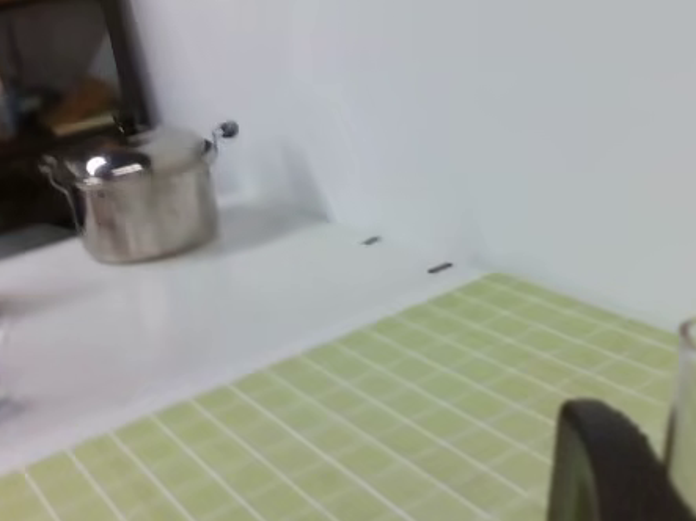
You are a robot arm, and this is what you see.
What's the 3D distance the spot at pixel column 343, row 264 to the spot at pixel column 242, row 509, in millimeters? 543 millimeters
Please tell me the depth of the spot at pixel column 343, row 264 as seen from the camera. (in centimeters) 121.0 centimeters
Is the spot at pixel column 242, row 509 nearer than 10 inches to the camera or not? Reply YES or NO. NO
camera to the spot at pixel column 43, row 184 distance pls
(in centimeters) 198.6 centimeters
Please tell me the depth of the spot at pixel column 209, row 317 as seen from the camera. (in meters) 1.091 meters
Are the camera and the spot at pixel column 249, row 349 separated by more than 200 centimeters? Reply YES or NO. NO
